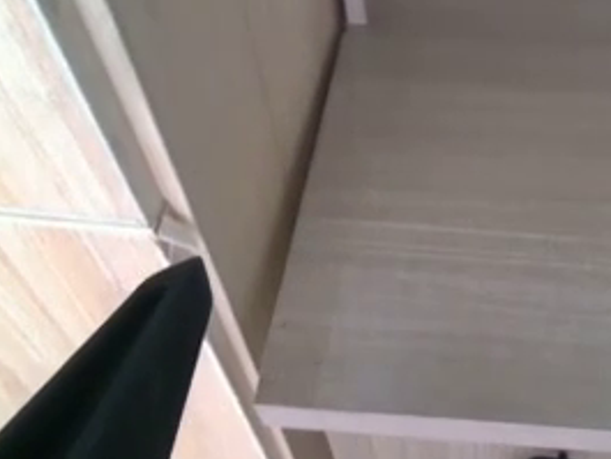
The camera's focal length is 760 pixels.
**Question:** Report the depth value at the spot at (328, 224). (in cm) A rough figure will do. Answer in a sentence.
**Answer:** The spot at (328, 224) has a depth from the camera of 49 cm.

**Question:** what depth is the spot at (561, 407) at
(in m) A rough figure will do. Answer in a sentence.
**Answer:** The spot at (561, 407) sits 0.39 m from the camera.

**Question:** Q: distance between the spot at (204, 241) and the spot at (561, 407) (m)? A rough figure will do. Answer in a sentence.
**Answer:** Measured in 3D, the distance from the spot at (204, 241) to the spot at (561, 407) is 0.20 m.

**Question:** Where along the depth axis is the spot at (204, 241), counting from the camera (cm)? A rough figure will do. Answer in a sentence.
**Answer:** Along the camera's viewing axis, the spot at (204, 241) is 39 cm out.

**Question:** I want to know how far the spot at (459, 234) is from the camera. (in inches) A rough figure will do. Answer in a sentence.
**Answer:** The depth of the spot at (459, 234) is 19 in.

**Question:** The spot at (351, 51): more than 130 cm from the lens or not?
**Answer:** No.

